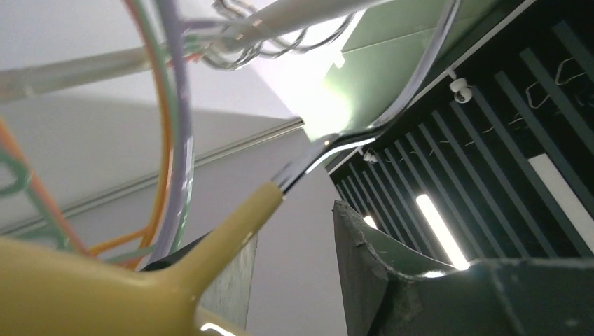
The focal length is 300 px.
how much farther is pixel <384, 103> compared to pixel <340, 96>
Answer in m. 0.50 m
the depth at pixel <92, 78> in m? 0.25 m
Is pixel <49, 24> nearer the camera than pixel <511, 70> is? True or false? true
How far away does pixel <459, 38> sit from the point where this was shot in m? 1.48 m
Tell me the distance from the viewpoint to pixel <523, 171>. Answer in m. 1.57 m
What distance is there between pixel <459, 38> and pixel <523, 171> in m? 0.77 m
